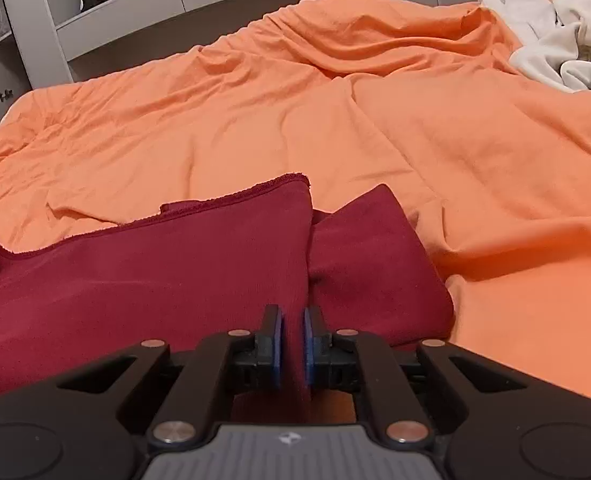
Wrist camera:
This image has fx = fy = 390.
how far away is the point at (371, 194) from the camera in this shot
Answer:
~9.7 inches.
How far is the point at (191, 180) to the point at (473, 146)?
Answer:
~12.6 inches.
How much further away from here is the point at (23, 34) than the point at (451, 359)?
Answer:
~56.4 inches.
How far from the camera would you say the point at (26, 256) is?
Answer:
~13.2 inches.
